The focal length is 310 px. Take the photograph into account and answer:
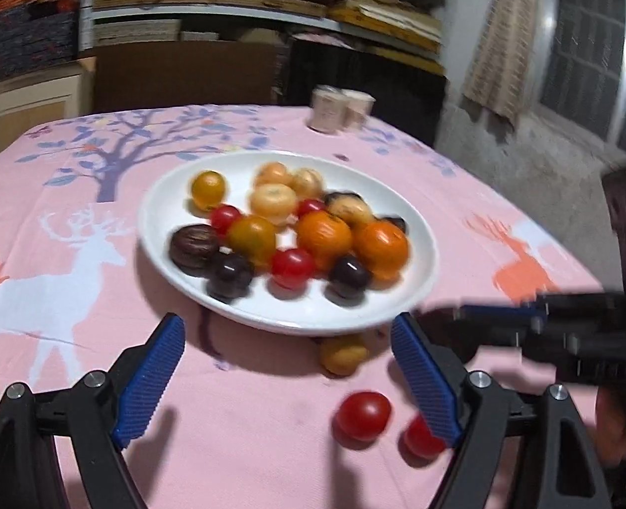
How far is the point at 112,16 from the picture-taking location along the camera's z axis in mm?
771

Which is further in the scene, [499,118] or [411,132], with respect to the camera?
[411,132]

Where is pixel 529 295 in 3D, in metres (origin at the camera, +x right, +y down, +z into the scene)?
(0.251, 0.050, 0.288)

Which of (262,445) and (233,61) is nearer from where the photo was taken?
(262,445)

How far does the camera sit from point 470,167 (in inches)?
62.37

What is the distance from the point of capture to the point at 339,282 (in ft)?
0.695

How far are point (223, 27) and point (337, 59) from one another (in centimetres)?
55.1

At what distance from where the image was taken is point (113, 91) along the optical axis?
946mm

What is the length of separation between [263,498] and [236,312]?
10.2 cm

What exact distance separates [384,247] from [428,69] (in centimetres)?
170.9

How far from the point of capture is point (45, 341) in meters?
0.135

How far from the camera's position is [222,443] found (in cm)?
13.3

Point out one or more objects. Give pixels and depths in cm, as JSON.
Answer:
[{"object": "pink tablecloth", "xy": [43, 218], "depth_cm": 21.4}]

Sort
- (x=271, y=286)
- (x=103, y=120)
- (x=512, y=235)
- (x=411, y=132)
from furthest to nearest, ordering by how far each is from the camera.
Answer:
1. (x=411, y=132)
2. (x=103, y=120)
3. (x=512, y=235)
4. (x=271, y=286)

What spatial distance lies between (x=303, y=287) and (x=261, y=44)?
1.332 metres

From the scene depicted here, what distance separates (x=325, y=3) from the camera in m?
1.126

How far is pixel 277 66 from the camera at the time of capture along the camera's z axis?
3.946 ft

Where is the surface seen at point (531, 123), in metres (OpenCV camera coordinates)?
(1.141, -0.637, 1.165)
